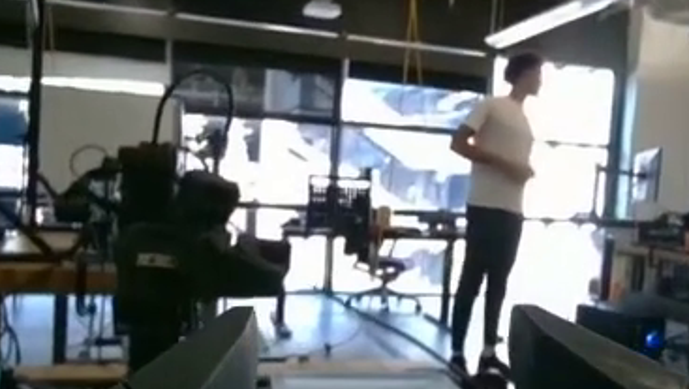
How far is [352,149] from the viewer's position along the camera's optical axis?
4.793 metres

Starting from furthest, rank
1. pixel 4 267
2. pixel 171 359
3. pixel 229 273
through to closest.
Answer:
1. pixel 4 267
2. pixel 229 273
3. pixel 171 359

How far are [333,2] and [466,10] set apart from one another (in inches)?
46.03

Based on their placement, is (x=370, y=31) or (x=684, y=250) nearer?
(x=684, y=250)

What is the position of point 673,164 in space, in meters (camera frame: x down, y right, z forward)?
(-0.206, 2.273, 4.255)

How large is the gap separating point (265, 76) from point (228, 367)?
15.525 ft

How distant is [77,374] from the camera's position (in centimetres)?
72.6

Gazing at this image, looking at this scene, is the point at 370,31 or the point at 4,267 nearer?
the point at 4,267

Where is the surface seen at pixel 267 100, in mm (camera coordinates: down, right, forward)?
(-703, -582, 4680)

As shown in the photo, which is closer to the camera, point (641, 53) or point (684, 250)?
point (684, 250)

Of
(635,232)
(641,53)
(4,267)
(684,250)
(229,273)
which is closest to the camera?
(229,273)

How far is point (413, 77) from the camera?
16.236 feet

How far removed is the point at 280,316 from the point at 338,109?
5.446 ft

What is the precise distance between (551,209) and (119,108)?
309.7 centimetres

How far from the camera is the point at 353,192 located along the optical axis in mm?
4013

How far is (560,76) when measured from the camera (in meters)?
4.712

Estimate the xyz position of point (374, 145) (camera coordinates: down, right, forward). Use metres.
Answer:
(-0.376, 0.233, 4.831)

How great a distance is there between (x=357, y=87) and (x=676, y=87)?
228.9 centimetres

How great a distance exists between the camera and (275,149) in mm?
4674

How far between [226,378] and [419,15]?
5.172m

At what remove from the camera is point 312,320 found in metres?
4.231

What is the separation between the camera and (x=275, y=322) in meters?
4.046

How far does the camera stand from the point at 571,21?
4908mm
